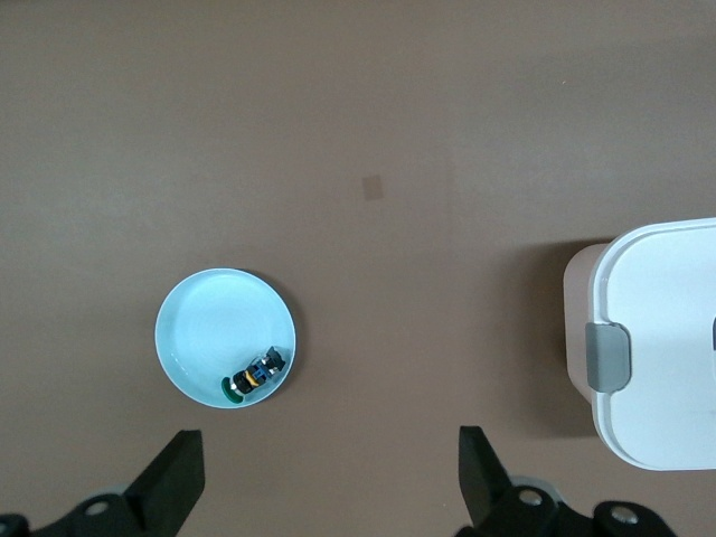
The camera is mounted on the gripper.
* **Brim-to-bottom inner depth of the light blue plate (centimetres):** 1.6
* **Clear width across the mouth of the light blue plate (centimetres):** 17.6
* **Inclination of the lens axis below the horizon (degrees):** 84
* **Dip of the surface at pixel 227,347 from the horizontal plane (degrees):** 1
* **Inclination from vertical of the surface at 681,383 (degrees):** 88
